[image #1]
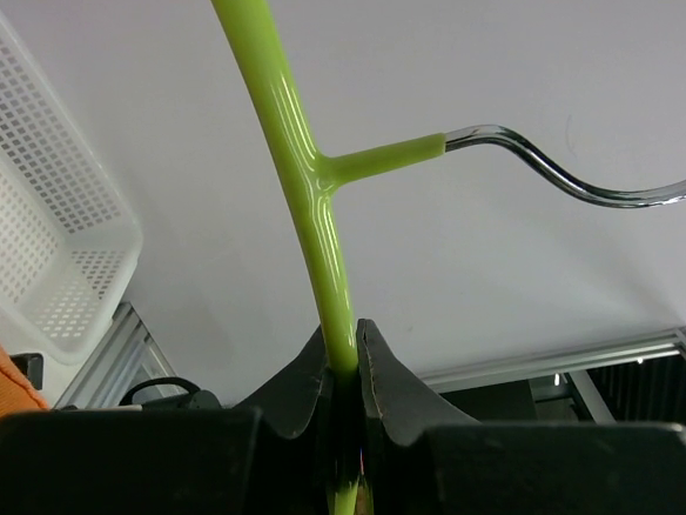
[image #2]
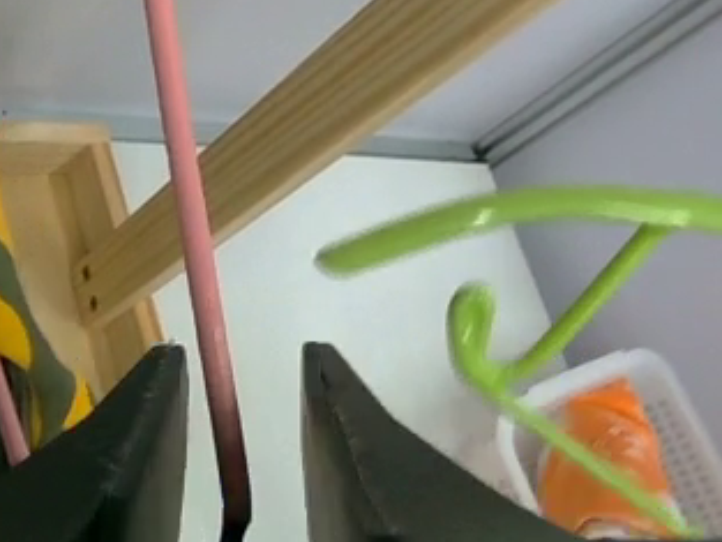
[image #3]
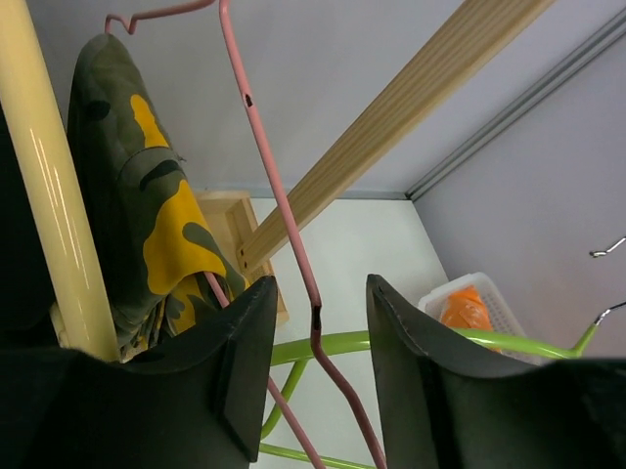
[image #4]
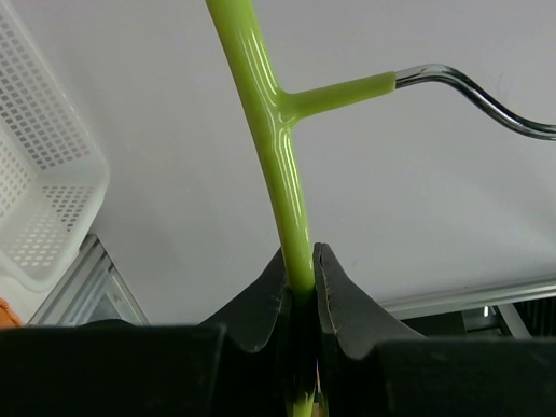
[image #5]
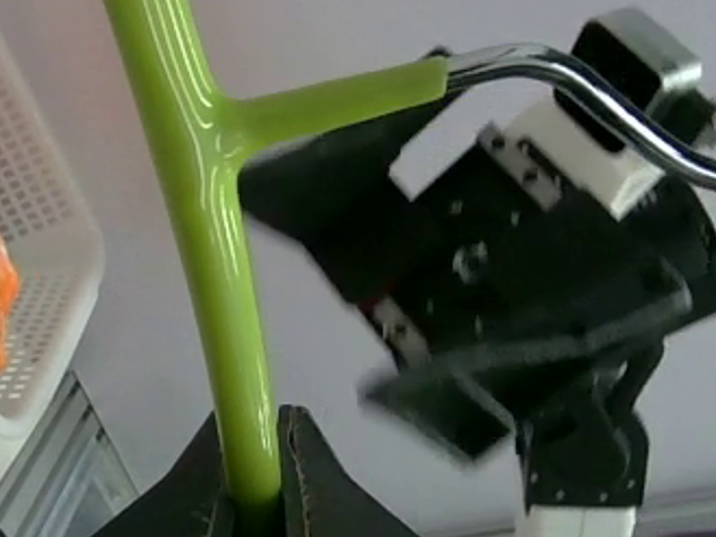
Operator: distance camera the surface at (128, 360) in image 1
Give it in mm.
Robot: 754
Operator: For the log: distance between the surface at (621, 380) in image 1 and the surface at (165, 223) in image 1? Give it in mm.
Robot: 4059
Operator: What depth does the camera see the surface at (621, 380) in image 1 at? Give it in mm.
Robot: 3680
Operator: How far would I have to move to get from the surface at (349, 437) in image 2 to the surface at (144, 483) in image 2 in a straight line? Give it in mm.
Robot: 23
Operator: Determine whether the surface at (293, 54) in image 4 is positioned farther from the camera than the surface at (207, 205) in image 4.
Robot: No
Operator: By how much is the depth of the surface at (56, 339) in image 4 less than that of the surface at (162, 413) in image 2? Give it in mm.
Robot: 76
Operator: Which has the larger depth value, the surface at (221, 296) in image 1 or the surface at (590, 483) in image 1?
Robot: surface at (221, 296) in image 1
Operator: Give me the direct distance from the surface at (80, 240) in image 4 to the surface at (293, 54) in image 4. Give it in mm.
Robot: 396
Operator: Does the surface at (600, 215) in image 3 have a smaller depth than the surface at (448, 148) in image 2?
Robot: Yes
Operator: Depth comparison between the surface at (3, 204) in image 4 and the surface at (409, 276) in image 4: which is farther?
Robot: surface at (409, 276) in image 4
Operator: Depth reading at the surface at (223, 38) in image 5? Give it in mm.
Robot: 672
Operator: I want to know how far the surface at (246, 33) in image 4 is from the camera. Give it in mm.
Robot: 77
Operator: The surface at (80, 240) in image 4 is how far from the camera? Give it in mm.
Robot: 597
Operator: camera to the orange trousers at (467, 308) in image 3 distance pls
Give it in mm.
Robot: 707
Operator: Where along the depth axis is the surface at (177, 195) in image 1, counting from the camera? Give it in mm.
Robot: 674
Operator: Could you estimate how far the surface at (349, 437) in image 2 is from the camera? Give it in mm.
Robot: 102
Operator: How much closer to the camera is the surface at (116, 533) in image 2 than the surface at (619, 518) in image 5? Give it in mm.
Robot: 351
